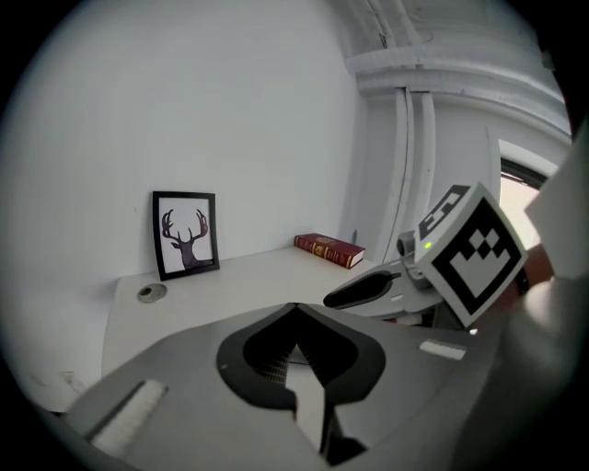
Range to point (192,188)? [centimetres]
29.7 centimetres
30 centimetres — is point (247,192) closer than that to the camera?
No
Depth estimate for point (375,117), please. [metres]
0.924 metres
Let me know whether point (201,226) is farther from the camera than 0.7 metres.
No
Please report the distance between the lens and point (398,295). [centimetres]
9.5 centimetres
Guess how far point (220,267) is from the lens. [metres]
0.364 metres
